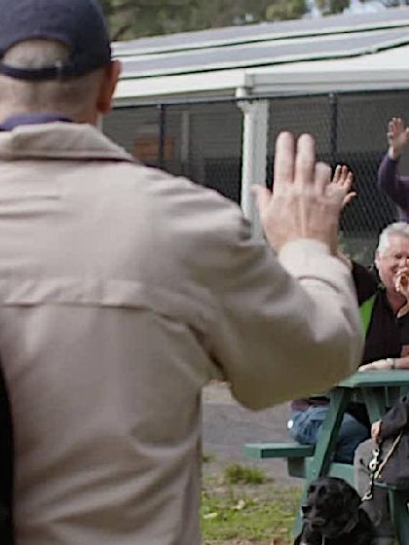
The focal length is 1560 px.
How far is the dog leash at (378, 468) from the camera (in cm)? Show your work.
Edge pixels: (397, 436), (365, 501)
Physical span ≈ 32.3 cm
Apparent span = √((397 − 365)² + (501 − 436)²) = 72 px
Distance = focal length × physical span / apparent span = 1560 × 32.3 / 72 = 699.8 cm
